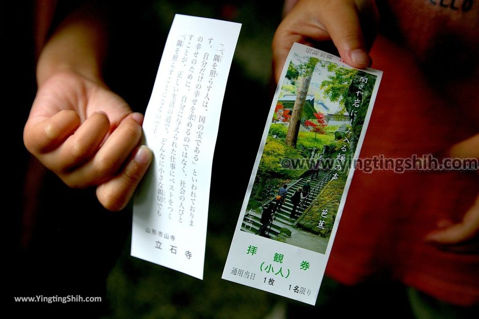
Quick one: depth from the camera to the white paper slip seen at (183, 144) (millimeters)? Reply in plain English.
The camera sees the white paper slip seen at (183, 144) at a depth of 270 millimeters.
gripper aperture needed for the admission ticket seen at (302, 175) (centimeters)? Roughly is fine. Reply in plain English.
The true width of the admission ticket seen at (302, 175) is 5 centimeters.
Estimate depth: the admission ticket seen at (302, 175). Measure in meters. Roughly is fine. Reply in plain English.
The distance from the camera to the admission ticket seen at (302, 175) is 0.24 meters.
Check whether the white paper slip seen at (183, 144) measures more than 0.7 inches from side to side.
yep
